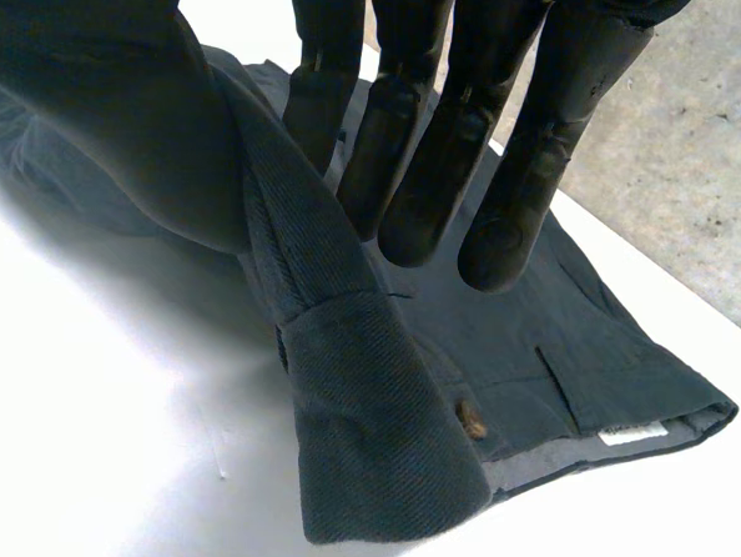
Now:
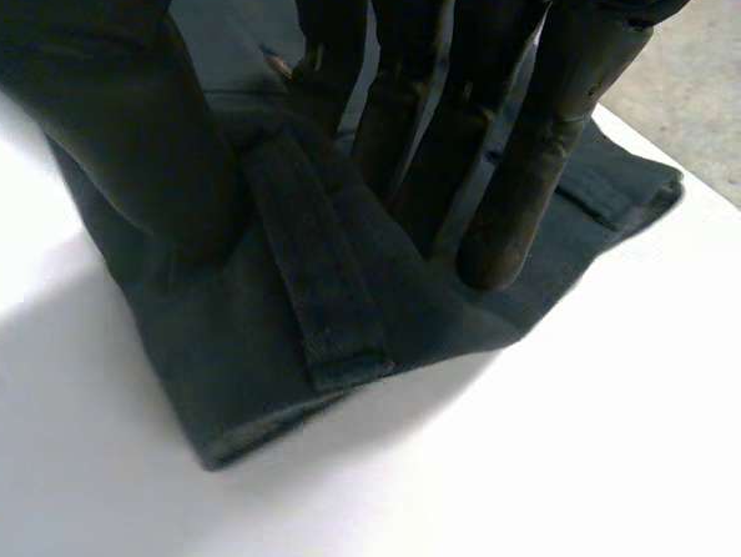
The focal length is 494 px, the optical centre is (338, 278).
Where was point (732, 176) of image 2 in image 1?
out of view
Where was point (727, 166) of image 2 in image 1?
out of view
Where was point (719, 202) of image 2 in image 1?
out of view
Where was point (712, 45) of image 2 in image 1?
out of view
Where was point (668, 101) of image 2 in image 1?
out of view
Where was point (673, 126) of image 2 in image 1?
out of view
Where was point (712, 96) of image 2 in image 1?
out of view
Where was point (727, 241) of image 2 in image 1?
out of view
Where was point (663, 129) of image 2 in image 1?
out of view
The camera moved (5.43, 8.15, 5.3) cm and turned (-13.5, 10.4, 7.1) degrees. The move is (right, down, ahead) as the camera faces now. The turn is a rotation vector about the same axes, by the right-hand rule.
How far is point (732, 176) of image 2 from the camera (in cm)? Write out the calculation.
Same point in image 1: out of view, so can't triangulate
Estimated depth ≈ 54.7 cm
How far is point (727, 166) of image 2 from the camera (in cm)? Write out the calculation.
Same point in image 1: out of view, so can't triangulate
Estimated depth ≈ 54.5 cm
